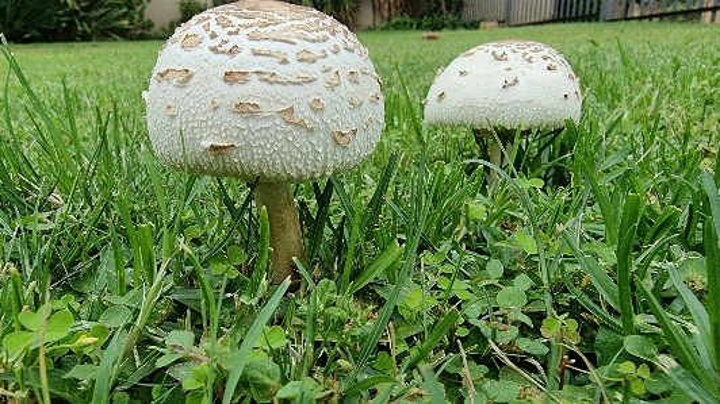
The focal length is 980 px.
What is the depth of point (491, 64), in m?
0.57
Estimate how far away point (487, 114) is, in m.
0.56
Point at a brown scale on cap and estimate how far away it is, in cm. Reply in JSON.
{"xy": [283, 79], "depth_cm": 37.4}
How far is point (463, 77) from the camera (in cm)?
57.0
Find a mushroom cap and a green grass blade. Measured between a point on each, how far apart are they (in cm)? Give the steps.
Mushroom cap: pixel (505, 88), depth ≈ 55.2 cm
Green grass blade: pixel (403, 272), depth ≈ 36.3 cm
Gap in the image plane ≈ 11.2 cm
Depth gap = 55.2 − 36.3 = 18.9 cm
Total distance = √(gap in the image plane² + depth gap²) = √(11.2² + 18.9²) = 22.0 cm
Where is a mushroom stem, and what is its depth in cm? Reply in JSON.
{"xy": [282, 229], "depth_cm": 43.3}
